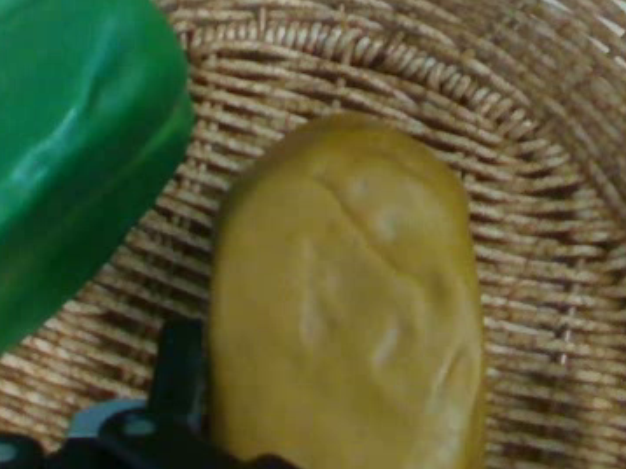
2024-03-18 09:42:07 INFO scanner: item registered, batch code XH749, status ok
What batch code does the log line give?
The batch code is XH749.
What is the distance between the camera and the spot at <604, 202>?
0.215 metres
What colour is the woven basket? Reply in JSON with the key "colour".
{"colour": "brown"}
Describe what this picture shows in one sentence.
A yellow-brown, potato-like object and a shiny green object that looks like a pepper lie in a brown woven basket, with part of a dark gripper at the lower left.
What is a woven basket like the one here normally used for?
It is normally used for holding or carrying things such as food.
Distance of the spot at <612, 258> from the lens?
0.215 metres
